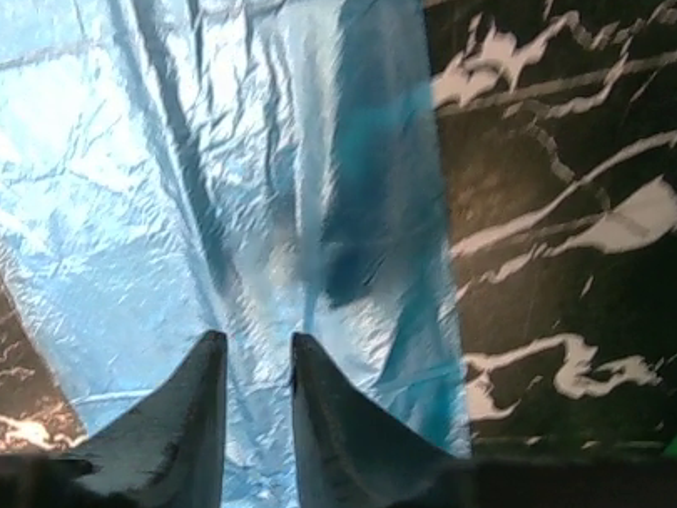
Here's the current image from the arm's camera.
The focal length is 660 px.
distance from the surface at x=203, y=67 to the surface at x=111, y=199 is roughly 4.0 centimeters
The surface at x=111, y=199 appears at a camera distance of 15.1 centimeters.
Behind the surface at x=141, y=142, at a greater camera distance, sits the surface at x=585, y=386, by 2.8 centimeters.
